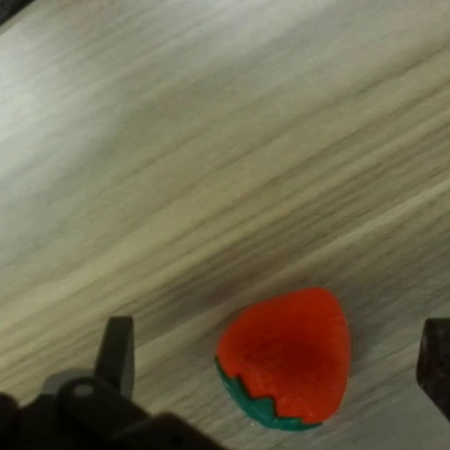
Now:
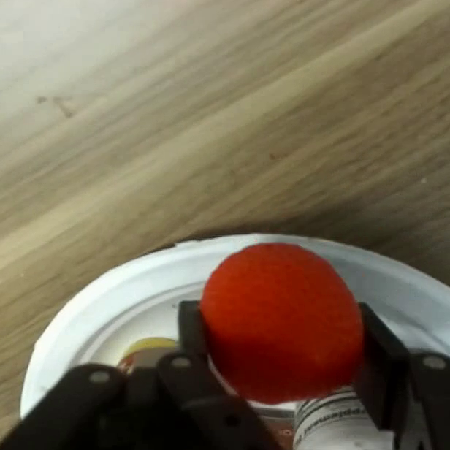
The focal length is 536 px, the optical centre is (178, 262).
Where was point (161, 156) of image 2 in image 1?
hidden
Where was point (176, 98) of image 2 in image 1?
[37, 372]
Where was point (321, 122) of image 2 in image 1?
[160, 387]
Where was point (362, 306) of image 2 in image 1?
on the gripper
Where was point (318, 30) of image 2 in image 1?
[149, 322]
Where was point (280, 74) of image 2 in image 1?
hidden
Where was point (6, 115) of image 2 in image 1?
out of view
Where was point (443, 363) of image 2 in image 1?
on the gripper
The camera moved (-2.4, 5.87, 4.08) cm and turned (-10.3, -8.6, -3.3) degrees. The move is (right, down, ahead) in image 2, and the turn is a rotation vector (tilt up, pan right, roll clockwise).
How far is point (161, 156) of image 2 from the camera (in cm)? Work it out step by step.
Match in image 1: hidden, so can't triangulate
Depth by eye: about 19.5 cm
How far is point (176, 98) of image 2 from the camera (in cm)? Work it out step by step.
Match in image 1: (37, 372)
Lens distortion: small
With the camera's turn undone = (37, 372) rotated by (10.3, 8.6, 3.3) degrees = (119, 267)
Shift in y = 267 - 98 = 169 px
Pixels from centre = 267 - 262 = 5 px
Depth = (focal length * move down - pixels from centre * move ahead) / shift = (536 * 5.87 - 5 * 4.08) / 169 = (3146.32 - 20.4) / 169 = 3125.92 / 169 = 18.5 cm
